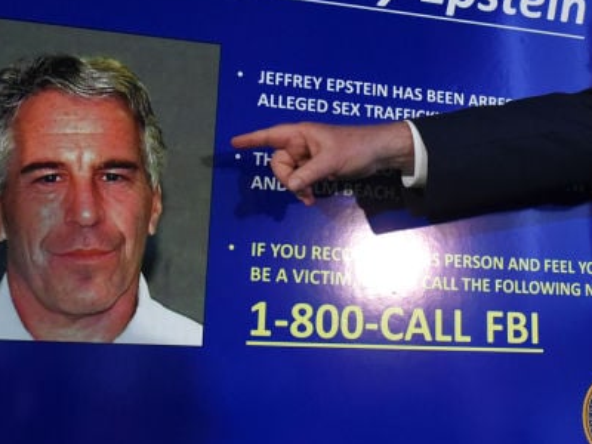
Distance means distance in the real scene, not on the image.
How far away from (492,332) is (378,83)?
432mm

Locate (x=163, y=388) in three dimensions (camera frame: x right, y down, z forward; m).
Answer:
(-0.18, 0.22, 1.45)

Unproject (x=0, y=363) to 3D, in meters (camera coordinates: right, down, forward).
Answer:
(-0.38, 0.18, 1.42)

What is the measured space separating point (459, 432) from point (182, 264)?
0.48 meters

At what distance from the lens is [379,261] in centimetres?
156

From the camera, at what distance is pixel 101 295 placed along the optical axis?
1452 millimetres

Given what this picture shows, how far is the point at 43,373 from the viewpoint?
1430 millimetres

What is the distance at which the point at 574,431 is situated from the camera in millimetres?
1582

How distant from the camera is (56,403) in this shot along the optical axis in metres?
1.43

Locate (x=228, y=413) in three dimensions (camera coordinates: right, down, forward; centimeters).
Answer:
(-9, 26, 147)

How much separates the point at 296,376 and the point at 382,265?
8.2 inches

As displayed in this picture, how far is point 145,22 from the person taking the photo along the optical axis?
1529mm

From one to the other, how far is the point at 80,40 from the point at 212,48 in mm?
189

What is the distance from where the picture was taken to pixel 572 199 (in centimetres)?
164

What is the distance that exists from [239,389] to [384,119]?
47 centimetres

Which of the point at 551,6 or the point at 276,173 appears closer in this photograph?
the point at 276,173

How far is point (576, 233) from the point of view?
164 cm

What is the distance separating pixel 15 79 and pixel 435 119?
1.97 feet

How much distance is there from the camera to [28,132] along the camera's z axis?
4.79 ft
